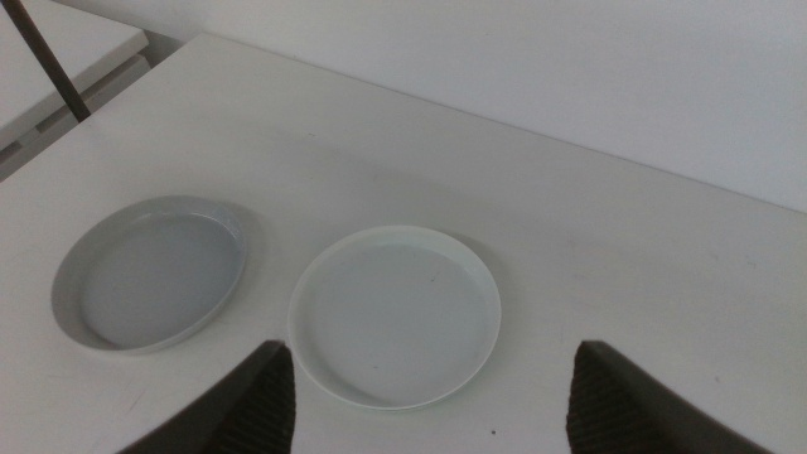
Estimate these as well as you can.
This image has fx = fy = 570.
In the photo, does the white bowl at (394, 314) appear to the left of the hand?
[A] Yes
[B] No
[A] Yes
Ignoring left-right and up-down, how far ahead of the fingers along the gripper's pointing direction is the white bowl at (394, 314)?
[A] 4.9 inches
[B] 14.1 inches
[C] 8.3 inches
[B] 14.1 inches
